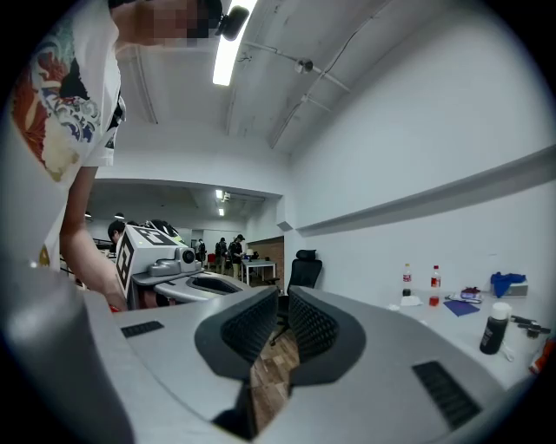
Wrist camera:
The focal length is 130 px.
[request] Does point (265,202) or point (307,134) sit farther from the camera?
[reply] From the camera's viewpoint, the farther of point (265,202) and point (307,134) is point (265,202).
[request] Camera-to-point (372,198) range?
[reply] From the lens, point (372,198) is about 1.04 m away.
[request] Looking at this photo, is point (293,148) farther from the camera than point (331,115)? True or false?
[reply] true
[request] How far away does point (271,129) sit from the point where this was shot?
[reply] The camera depth at point (271,129) is 2.29 m.
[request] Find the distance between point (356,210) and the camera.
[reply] In camera coordinates, point (356,210) has a depth of 1.20 m.
